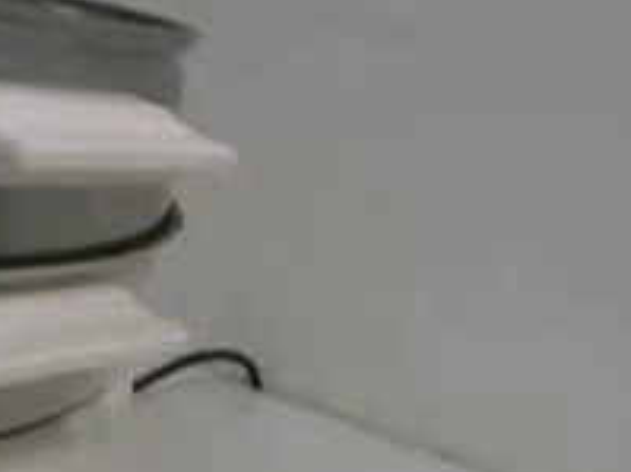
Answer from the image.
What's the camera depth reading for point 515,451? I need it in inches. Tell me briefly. Around 23.4 in.
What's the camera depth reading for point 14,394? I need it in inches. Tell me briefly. Around 13.6 in.
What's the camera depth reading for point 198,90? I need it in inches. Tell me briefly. Around 28.1 in.
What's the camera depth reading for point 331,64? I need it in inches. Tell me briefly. Around 25.9 in.
